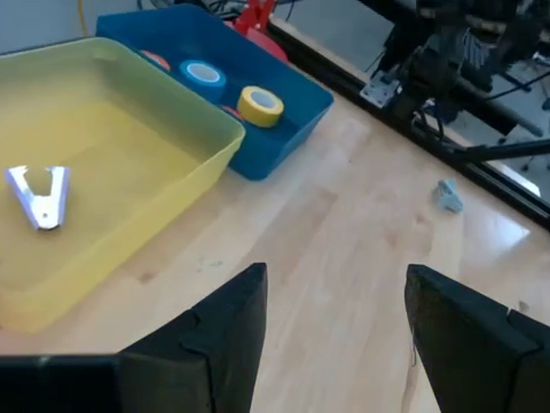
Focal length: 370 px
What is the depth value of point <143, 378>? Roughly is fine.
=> around 4 cm
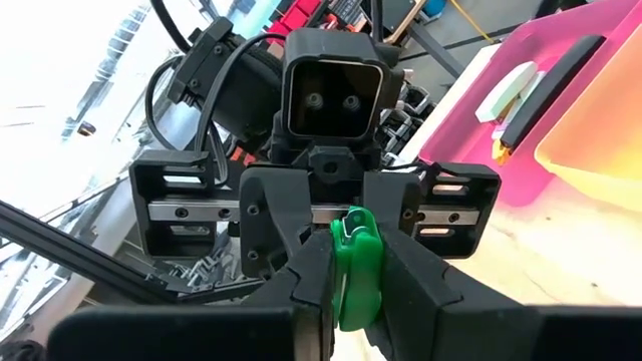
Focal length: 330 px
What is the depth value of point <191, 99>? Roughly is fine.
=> around 22 cm
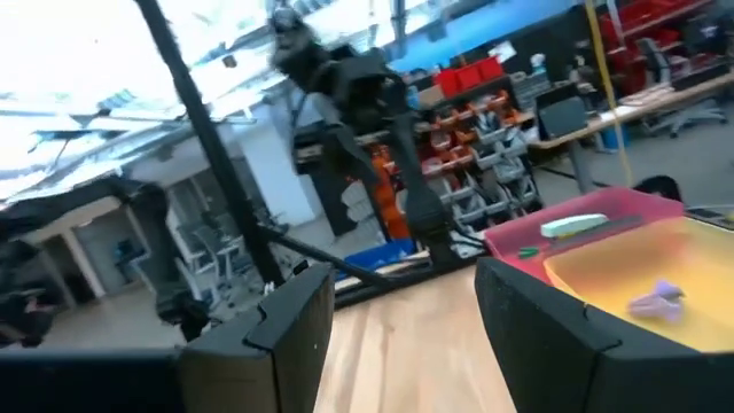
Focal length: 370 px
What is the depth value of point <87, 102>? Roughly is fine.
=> around 426 cm
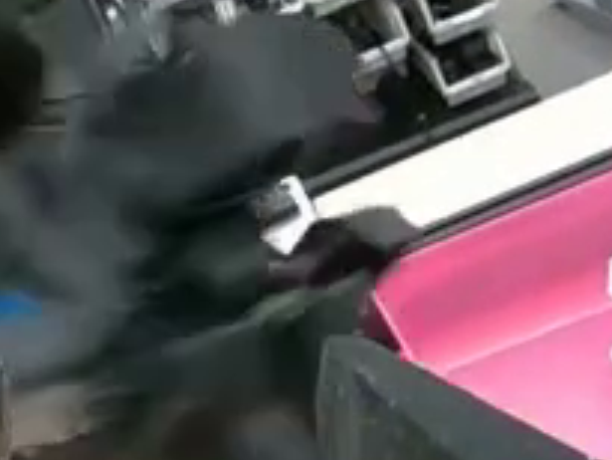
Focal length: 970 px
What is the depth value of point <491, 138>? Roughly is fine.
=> around 68 cm
